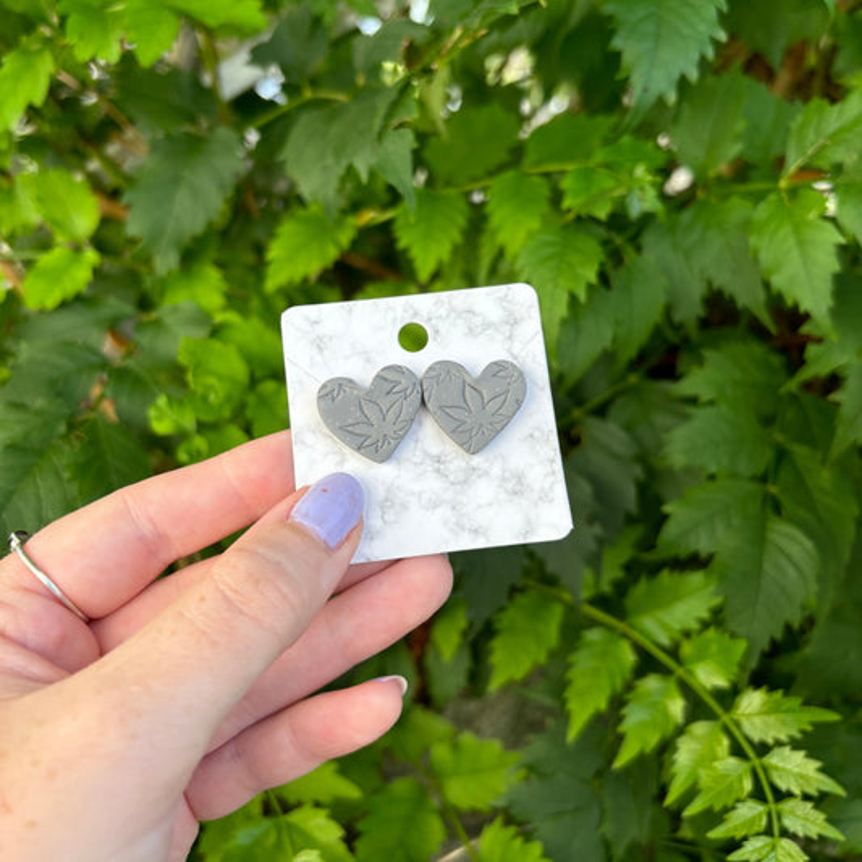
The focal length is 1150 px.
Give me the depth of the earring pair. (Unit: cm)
Roughly 21.6 cm.
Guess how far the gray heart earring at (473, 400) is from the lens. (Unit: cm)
21.7 cm.
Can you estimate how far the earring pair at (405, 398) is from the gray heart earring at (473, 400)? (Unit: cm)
Just about 1.3 cm.
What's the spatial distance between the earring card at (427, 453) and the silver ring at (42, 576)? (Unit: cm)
Just about 7.8 cm.
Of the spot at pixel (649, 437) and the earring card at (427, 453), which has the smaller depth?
Looks like the earring card at (427, 453).
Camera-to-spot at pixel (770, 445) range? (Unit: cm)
The spot at pixel (770, 445) sits about 26.6 cm away.
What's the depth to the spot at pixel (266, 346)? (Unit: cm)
That's 26.8 cm.
